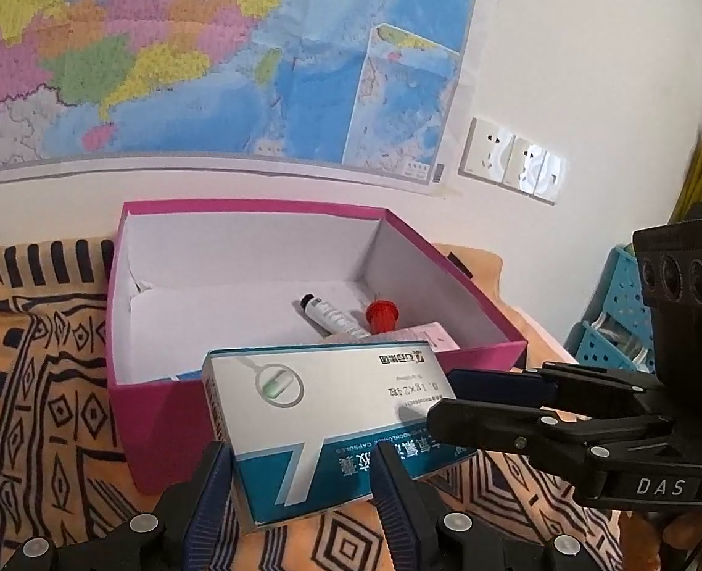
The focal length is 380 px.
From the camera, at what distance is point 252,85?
0.357 meters

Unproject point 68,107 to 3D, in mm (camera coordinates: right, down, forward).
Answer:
(-272, -200, 278)

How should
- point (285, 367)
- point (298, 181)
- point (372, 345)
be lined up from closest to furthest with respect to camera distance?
point (285, 367) < point (372, 345) < point (298, 181)

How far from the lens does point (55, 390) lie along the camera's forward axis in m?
0.231

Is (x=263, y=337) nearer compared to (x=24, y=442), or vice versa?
(x=24, y=442)

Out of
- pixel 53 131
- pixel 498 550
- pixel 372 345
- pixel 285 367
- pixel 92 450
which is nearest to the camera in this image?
pixel 498 550

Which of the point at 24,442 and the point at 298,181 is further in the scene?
the point at 298,181

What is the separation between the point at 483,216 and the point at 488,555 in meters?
0.571

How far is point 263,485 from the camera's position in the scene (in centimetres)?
10.6

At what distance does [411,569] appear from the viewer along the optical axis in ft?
0.210

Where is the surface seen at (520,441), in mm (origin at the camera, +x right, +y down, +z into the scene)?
(64, 54, 122)

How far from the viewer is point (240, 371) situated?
13.2cm

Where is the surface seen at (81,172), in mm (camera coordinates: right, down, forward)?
(-275, -135, 318)

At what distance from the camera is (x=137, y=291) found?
355mm

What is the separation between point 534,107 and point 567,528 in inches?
22.09

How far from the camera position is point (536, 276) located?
712mm

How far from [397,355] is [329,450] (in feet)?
0.211

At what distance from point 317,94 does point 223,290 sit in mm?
246

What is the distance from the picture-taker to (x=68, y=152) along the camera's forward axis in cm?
30.0

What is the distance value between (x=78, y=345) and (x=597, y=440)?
381 millimetres

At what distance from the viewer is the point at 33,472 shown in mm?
166

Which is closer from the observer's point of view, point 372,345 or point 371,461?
point 371,461
